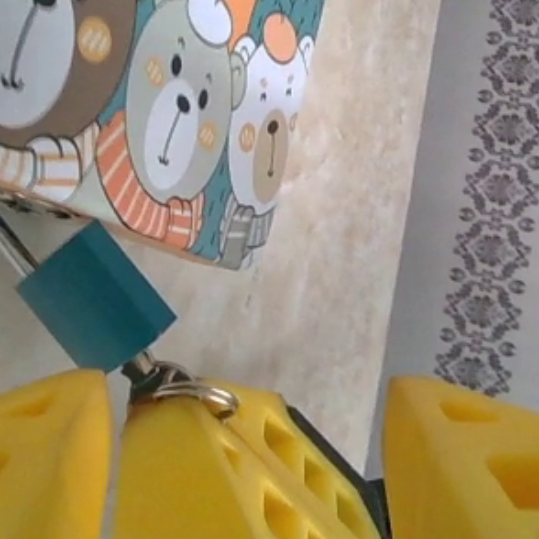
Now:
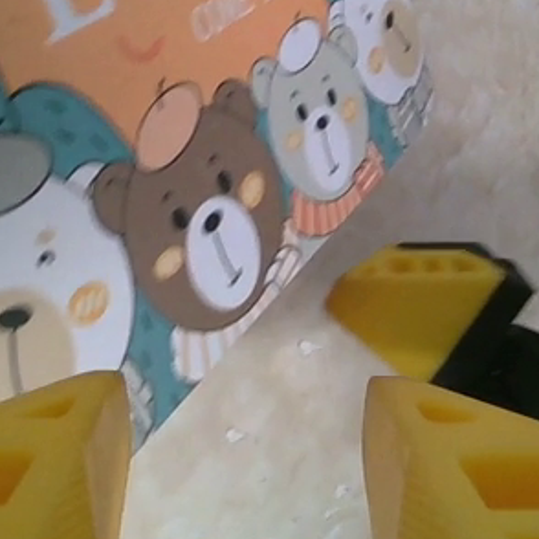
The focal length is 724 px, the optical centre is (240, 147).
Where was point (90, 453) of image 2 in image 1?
on the gripper
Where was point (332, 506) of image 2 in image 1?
hidden
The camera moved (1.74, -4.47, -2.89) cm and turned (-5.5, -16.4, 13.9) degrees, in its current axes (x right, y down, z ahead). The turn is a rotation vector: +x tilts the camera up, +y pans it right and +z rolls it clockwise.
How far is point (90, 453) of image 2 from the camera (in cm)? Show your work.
In image 1: it moves with the camera, so can't triangulate
Depth ≈ 7.4 cm
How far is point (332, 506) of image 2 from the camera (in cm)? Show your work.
In image 1: hidden, so can't triangulate
Depth ≈ 31.5 cm
